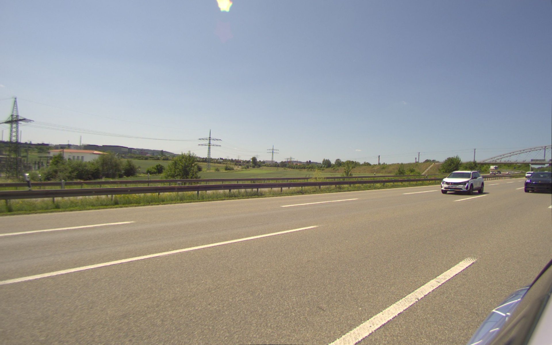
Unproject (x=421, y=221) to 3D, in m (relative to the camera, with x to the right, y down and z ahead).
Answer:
(4.45, 1.50, 8.48)

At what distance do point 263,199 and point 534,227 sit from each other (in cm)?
1063

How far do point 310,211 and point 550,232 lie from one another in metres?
6.52

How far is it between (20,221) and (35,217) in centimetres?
64

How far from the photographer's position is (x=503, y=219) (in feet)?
29.0

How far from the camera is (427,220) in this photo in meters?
8.68

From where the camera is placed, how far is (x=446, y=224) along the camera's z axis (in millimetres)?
8183

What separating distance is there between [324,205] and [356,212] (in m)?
2.15

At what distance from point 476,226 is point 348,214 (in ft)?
11.6

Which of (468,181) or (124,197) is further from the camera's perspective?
(468,181)

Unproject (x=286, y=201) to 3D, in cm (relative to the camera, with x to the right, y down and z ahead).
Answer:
(68, 153, 1405)

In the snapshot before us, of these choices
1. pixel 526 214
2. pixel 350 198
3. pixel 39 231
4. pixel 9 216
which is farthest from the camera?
pixel 350 198

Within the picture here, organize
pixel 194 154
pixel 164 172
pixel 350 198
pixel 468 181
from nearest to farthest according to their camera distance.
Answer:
1. pixel 350 198
2. pixel 468 181
3. pixel 164 172
4. pixel 194 154

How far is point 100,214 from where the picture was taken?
9.70 meters

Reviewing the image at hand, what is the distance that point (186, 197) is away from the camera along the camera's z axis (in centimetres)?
1433

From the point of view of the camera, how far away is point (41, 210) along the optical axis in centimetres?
1018

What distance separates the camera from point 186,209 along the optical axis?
11.1 metres

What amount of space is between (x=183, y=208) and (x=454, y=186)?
18.3 meters

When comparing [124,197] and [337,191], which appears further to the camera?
[337,191]

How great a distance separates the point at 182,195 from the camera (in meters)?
14.3

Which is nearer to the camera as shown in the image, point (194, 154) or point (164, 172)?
point (164, 172)

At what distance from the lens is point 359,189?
2321cm

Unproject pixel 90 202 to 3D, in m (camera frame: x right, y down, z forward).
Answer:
(-7.46, 1.30, 11.71)
